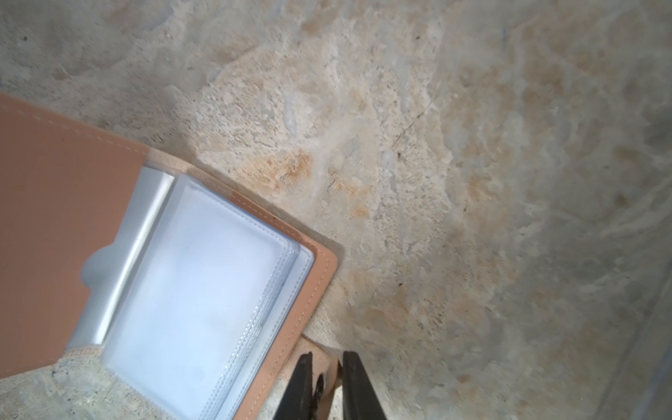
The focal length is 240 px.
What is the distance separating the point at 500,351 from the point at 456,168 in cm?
7.8

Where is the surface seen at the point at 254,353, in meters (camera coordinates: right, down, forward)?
(-0.040, 0.066, 0.114)

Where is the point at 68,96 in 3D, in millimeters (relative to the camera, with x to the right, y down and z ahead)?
(-139, -55, 127)

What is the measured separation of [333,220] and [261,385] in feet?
0.273

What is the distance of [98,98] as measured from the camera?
0.410 ft

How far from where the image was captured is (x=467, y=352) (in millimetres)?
107

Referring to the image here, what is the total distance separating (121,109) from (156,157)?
32 millimetres

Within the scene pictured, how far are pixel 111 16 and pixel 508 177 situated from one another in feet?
0.661

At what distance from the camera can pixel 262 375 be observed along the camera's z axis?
11.3 centimetres

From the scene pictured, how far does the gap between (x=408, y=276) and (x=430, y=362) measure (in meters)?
0.038

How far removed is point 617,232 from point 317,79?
140 millimetres

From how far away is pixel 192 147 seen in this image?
120mm

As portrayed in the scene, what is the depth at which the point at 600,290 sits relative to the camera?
104 millimetres

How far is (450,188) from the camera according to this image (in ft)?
0.361

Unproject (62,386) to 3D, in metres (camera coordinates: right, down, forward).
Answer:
(-0.154, 0.092, 0.124)

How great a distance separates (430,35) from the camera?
0.112m

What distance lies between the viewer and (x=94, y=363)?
0.122 meters

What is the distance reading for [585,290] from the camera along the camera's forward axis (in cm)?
10.4
